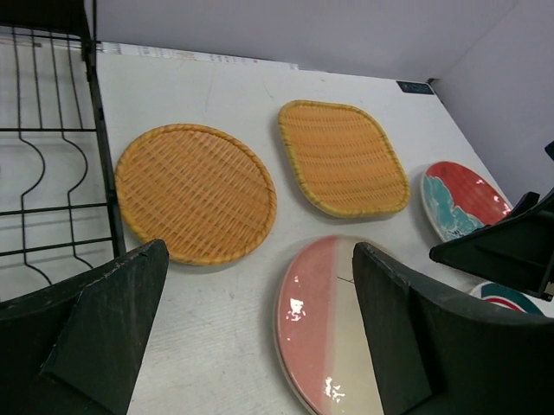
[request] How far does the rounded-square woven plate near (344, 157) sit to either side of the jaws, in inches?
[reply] Right by 4.5in.
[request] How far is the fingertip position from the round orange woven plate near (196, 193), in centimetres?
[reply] ~24.9cm.
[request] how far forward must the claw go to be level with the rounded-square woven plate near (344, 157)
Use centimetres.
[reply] ~30.3cm.
